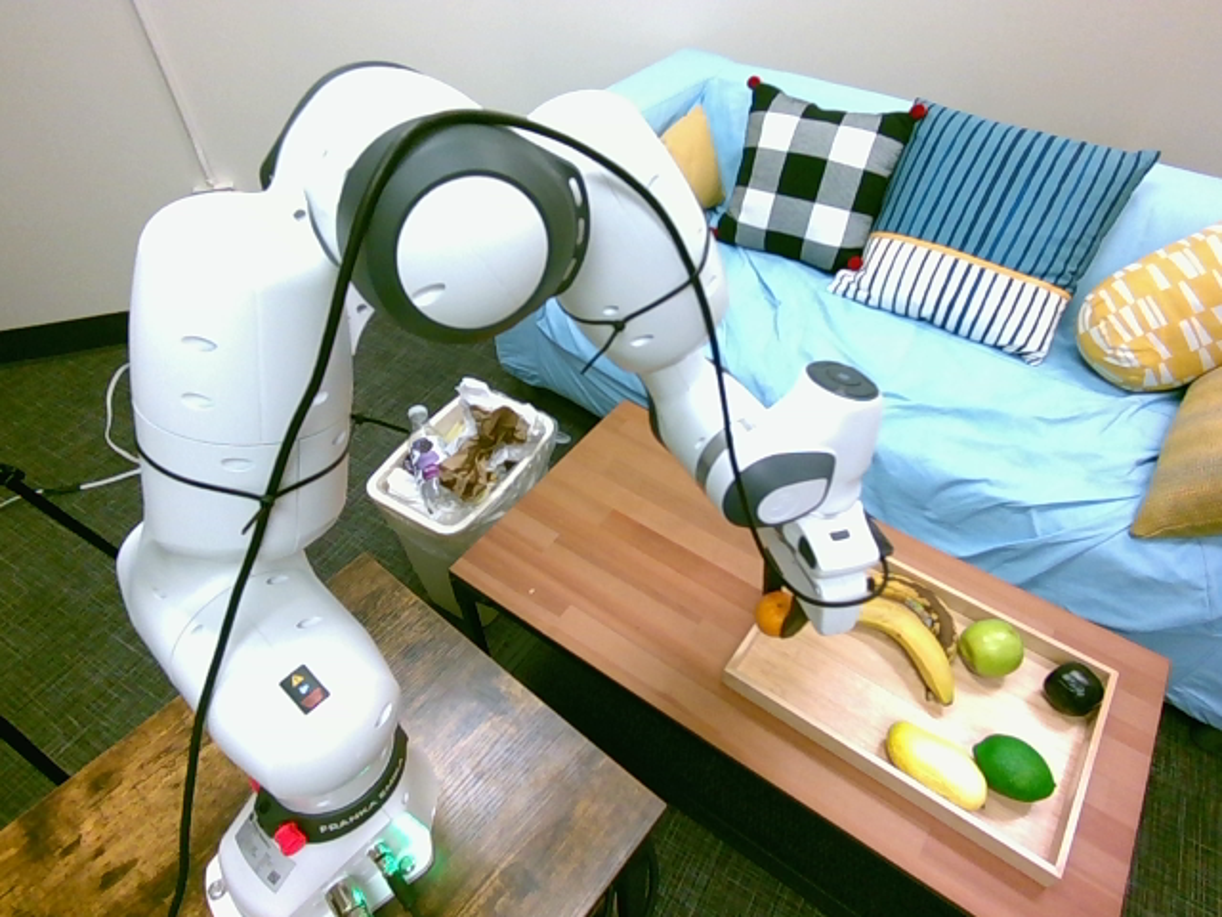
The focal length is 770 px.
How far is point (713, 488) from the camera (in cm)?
69.7
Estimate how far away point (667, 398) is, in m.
0.71
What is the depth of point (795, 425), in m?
0.68
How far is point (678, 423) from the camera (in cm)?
73.0
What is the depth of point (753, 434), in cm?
68.3
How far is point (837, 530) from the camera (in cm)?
75.6
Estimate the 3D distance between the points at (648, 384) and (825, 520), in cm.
31.2
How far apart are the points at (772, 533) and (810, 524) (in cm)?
11.7
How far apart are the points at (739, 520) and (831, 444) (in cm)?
10.7
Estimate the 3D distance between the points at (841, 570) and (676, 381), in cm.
32.2
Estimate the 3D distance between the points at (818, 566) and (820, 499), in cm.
8.0
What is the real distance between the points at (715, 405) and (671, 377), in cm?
20.6
